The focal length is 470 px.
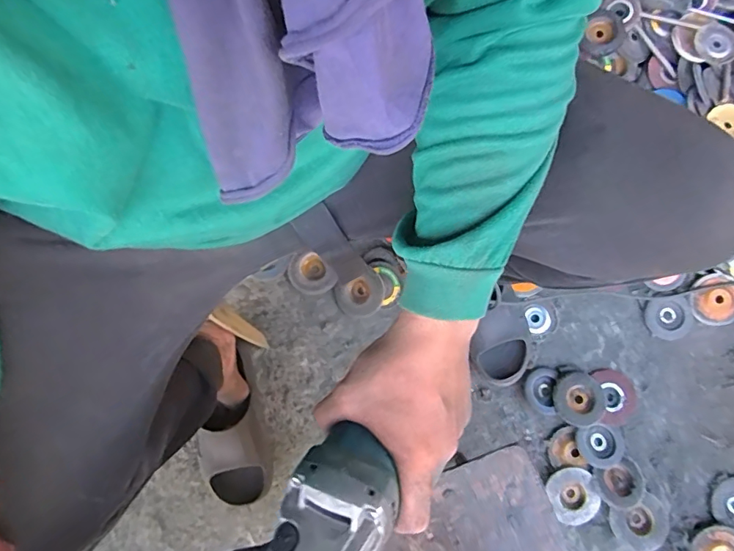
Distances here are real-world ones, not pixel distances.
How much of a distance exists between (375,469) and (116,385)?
214 millimetres

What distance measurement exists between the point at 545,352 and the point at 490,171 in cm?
65.6

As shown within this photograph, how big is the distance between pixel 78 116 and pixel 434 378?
0.779 ft

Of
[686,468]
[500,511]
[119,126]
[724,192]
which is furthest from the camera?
[686,468]

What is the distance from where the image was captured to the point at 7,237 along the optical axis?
34.2 cm

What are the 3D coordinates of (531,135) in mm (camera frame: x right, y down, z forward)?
(104, -88, 286)

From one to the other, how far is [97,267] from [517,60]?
32.7 centimetres

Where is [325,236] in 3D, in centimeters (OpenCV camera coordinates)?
(-3.3, -3.3, 39.5)

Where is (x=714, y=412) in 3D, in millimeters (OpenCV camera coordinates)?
(648, 255, 817)

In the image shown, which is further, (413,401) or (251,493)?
(251,493)

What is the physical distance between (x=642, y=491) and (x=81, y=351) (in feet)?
2.860

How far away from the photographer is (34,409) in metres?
0.337

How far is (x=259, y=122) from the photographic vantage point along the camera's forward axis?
221mm

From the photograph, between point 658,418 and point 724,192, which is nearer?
point 724,192

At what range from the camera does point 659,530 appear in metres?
0.760

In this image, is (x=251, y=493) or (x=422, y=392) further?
(x=251, y=493)

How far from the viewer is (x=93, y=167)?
0.793 feet

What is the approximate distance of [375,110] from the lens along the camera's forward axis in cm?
18.3

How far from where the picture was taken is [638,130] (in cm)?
31.9

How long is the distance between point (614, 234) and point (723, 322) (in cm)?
72.2

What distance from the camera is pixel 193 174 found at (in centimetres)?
30.2

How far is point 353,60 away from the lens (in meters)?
0.168

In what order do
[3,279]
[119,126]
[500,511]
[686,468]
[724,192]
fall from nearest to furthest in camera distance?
[119,126] < [724,192] < [3,279] < [500,511] < [686,468]
